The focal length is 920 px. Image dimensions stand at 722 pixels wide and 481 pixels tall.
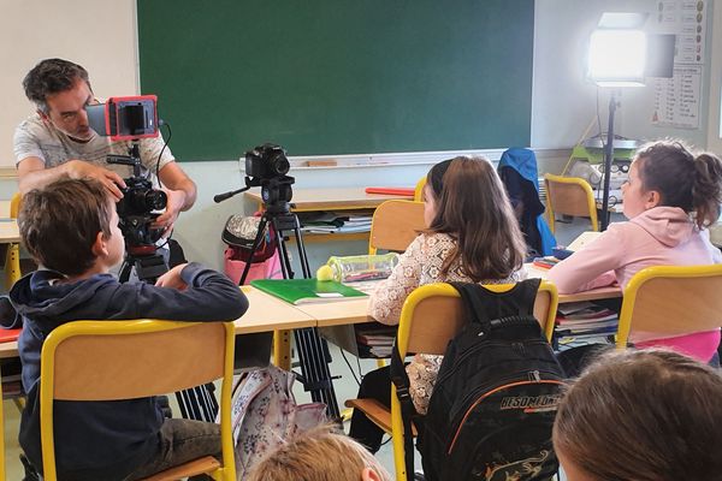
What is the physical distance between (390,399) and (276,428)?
1.08 feet

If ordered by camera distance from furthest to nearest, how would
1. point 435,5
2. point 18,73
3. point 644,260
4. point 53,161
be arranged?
point 435,5 > point 18,73 > point 53,161 > point 644,260

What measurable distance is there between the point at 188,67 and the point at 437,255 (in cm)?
294

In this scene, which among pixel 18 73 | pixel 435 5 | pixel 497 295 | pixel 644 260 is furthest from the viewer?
pixel 435 5

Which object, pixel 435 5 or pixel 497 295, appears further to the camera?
pixel 435 5

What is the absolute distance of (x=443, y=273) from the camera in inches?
93.6

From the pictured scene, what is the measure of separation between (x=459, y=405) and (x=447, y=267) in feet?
1.33

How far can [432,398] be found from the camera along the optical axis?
219cm

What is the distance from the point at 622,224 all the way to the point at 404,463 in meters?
0.96

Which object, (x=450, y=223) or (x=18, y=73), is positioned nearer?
(x=450, y=223)

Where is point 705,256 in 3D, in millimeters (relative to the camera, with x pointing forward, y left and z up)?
(2715, -1020, -48)

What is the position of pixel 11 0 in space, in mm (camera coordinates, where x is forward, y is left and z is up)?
(4535, 1728, 1186)

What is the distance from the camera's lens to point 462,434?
2.09 metres

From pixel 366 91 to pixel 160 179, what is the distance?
2125mm

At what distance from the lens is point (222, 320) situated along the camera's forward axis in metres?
2.07

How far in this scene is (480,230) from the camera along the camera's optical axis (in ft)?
7.82

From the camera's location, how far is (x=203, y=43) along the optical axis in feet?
16.2

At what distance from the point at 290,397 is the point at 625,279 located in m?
1.04

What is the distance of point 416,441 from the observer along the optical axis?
2.35 metres

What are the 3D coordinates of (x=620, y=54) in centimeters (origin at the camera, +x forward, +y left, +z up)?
(478, -135, 97)

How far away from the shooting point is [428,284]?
7.47 ft

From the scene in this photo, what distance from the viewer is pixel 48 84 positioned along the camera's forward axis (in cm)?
320

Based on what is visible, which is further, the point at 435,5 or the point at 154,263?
the point at 435,5
